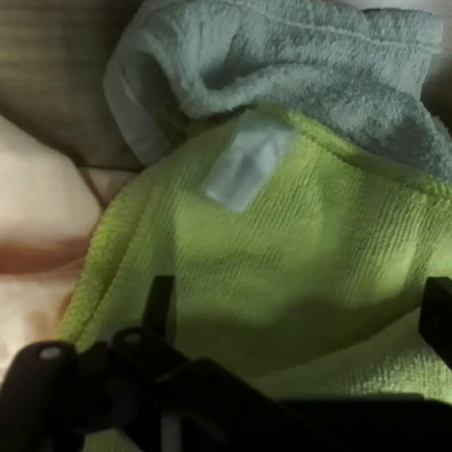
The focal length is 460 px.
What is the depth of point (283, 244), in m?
0.169
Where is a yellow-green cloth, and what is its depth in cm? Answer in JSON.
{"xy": [302, 270], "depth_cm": 17.0}
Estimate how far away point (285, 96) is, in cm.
17.3
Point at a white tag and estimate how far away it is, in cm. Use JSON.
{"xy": [263, 139], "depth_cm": 15.7}
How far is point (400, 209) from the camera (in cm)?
16.6
